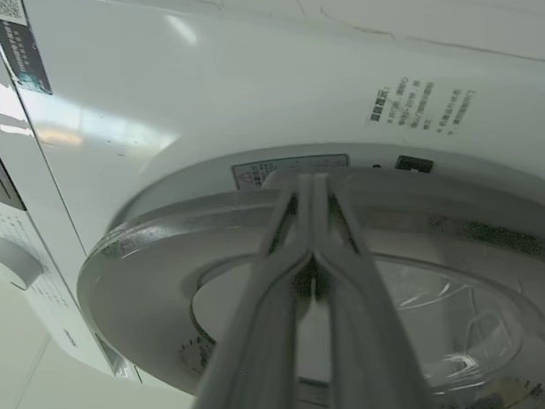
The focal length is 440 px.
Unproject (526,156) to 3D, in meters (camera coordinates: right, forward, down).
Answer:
(0.133, 0.220, -0.025)

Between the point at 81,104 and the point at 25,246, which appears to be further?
the point at 25,246

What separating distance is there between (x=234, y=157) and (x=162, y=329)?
0.643ft

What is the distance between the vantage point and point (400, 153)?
0.769ft

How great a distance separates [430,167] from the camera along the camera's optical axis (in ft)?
0.779

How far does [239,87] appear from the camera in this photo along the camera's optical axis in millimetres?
220

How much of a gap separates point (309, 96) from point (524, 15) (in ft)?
0.422

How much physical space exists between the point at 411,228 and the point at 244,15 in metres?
0.129

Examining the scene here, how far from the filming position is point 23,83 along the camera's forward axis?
0.807 feet

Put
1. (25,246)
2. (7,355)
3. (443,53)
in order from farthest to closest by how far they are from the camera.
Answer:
(7,355), (25,246), (443,53)

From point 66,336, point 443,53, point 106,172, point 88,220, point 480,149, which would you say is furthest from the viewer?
point 66,336

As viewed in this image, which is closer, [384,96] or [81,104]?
[384,96]

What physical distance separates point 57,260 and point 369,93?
1.063 feet

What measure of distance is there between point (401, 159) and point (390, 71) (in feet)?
0.185

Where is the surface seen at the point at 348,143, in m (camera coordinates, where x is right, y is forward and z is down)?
(0.041, 0.235, -0.033)

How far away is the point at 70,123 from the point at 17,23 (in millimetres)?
62

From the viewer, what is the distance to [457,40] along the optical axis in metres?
0.196

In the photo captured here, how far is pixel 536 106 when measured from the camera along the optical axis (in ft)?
0.648

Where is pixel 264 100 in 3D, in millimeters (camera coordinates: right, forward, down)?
(-5, 224, -53)

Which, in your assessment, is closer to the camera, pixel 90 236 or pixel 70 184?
pixel 70 184

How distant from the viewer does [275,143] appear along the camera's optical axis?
0.805 ft

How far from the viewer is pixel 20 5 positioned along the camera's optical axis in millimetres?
210

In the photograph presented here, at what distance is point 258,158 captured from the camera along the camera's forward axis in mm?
256
